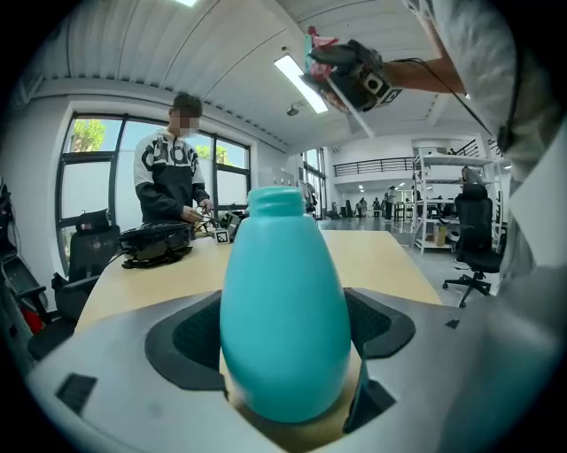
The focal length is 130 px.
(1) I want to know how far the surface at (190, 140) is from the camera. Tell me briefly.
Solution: 1.89 m, roughly.
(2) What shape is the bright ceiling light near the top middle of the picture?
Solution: A long, thin rectangle
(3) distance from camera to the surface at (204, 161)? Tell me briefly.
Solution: 2.15 m or so.
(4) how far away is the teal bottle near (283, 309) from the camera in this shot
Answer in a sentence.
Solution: It's about 0.08 m away.
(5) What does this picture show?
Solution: A wide-angle view from a gripper shows a teal bottle close up in front of a light wooden table, with a person standing by the windows of a large white room and another person's arm reaching in from the upper right.
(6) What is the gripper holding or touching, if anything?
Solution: It has a teal bottle between its jaws.
